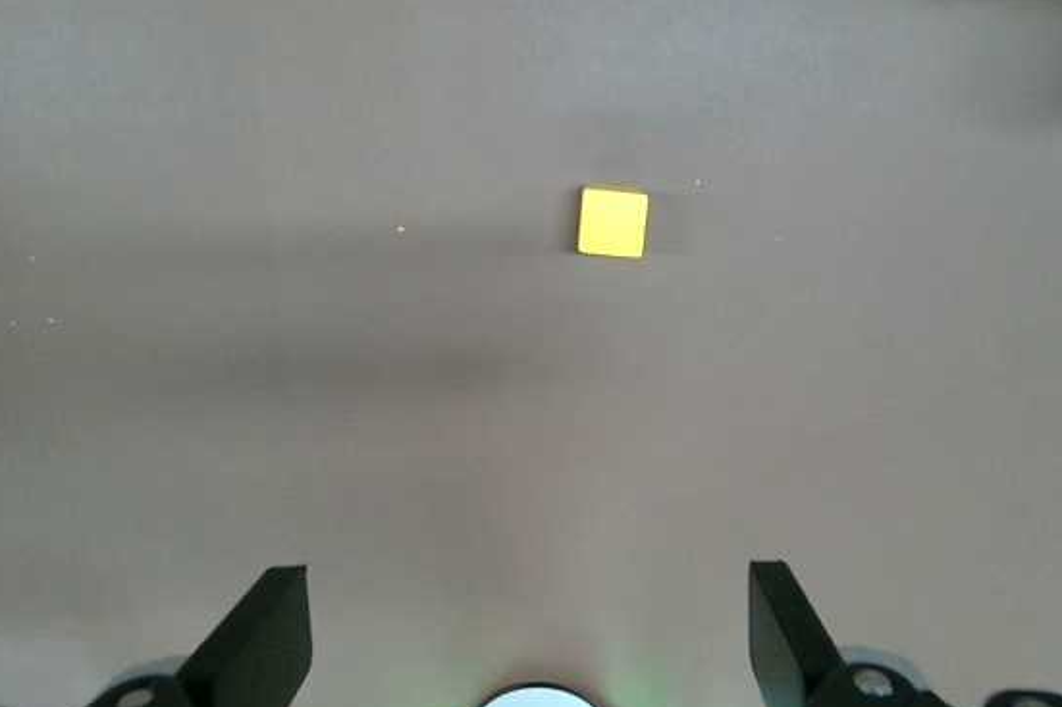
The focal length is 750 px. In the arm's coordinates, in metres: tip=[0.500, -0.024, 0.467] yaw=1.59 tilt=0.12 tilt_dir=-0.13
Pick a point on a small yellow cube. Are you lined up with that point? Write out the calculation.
Small yellow cube: pixel (615, 210)
Going straight down, the gripper lands at: (570, 248)
Error right in the image ≈ 0.037 m
Error up in the image ≈ 0.035 m
Image right, in the arm's axes = (cos(yaw), sin(yaw)) = (cos(1.59), sin(1.59)) = (-0.019, 1.000)
Image up, in the arm's axes = (-sin(yaw), cos(yaw)) = (-1.000, -0.019)
Move = error right · image right + error up · image up = 0.037 · (-0.019, 1.000) + 0.035 · (-1.000, -0.019) = (-0.036, 0.036) m
Goal = tip + move = (0.500, -0.024) + (-0.036, 0.036) = (0.464, 0.012) m
Length of the move = √((-0.036)² + 0.036²) = 0.051 m
Lined up (within 0.02 m)? 0.051 ≥ 0.02, so no
